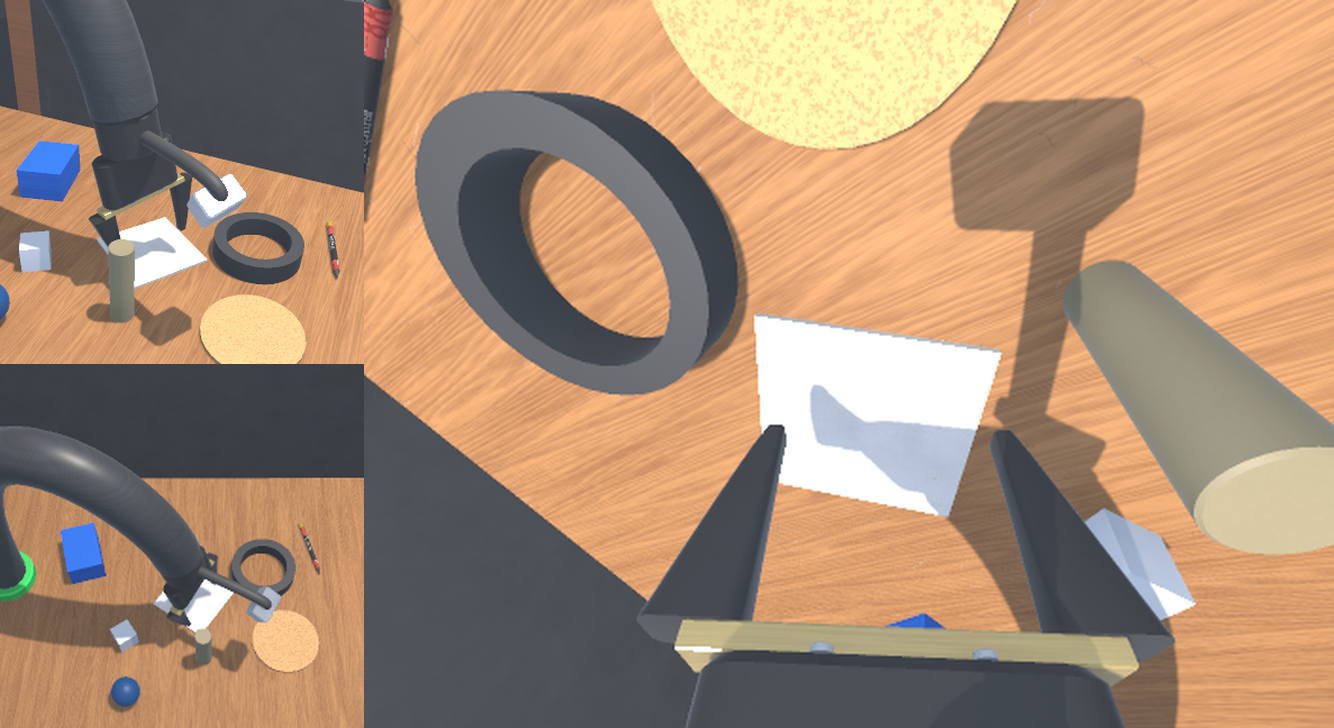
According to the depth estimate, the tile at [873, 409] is 0.173 m from the camera.
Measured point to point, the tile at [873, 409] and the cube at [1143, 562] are 0.126 m apart.
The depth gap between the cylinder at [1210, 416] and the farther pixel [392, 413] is 0.352 m.
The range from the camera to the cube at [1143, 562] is 0.165 m.
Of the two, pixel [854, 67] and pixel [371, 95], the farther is pixel [371, 95].
